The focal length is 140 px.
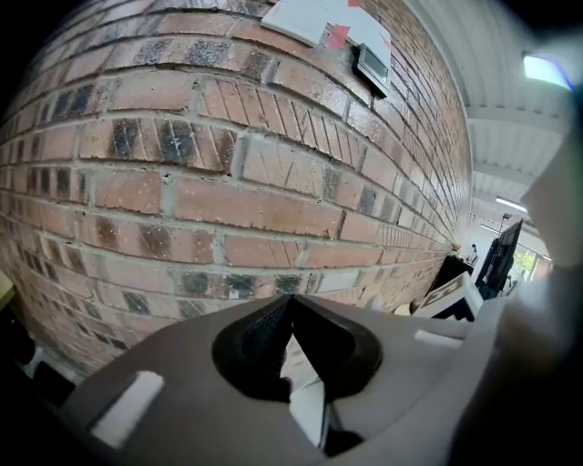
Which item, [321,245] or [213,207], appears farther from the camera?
[321,245]

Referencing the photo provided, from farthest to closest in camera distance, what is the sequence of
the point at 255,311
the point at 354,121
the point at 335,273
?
1. the point at 335,273
2. the point at 354,121
3. the point at 255,311

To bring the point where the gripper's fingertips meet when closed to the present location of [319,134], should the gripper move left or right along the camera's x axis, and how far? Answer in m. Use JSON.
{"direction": "right", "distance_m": 0.028}

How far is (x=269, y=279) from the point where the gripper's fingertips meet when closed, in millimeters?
115

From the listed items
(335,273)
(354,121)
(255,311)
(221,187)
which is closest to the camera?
(255,311)

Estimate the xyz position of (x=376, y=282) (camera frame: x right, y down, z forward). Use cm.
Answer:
(26.4, 16.1, 37.6)

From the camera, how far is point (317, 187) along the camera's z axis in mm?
190

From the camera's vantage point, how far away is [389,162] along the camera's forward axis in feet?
0.753

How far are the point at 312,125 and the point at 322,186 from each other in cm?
8.5

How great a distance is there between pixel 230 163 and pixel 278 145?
2.37 inches

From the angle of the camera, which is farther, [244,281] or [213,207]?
[244,281]

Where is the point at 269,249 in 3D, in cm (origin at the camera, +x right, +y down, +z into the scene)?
(-3.3, 2.7, 19.4)

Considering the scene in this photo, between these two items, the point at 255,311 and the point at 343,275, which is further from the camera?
the point at 343,275

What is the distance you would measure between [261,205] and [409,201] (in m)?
0.389

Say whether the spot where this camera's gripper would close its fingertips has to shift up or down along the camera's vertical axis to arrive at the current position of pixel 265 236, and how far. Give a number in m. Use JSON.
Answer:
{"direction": "up", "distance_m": 0.047}

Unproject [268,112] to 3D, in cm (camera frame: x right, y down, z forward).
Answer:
(-2.8, -14.0, 13.1)

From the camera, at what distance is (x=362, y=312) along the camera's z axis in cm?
7.0

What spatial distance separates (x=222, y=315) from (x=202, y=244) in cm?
12.0

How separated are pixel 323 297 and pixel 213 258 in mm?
240

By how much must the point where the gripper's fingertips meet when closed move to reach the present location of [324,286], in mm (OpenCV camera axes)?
(60, 62, 163)

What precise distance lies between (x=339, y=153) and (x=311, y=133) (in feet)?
0.175

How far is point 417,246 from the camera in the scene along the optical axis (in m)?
0.449

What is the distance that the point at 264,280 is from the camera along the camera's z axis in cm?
21.0

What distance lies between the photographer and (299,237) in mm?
206

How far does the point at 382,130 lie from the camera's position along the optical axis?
197mm

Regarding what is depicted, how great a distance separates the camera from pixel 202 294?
0.579 feet

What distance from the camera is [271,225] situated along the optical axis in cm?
18.2
